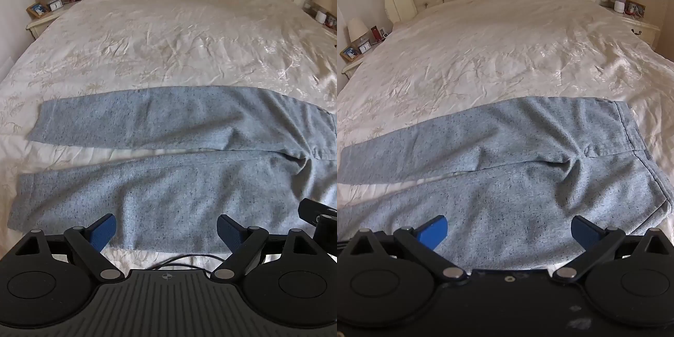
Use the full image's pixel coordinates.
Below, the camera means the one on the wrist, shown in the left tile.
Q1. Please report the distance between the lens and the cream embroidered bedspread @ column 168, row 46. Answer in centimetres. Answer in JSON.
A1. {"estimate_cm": 52.8}

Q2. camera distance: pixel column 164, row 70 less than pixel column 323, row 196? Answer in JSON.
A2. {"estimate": false}

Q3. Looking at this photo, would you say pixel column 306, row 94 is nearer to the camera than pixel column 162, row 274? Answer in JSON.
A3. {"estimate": false}

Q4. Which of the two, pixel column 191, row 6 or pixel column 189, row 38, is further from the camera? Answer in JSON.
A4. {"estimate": "pixel column 191, row 6"}

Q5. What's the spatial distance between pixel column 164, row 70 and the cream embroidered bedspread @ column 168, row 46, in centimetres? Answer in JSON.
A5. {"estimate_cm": 12.8}

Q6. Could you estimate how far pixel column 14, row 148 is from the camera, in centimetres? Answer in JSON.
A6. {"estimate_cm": 39.5}

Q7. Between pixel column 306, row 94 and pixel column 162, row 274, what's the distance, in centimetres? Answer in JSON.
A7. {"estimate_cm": 64.0}

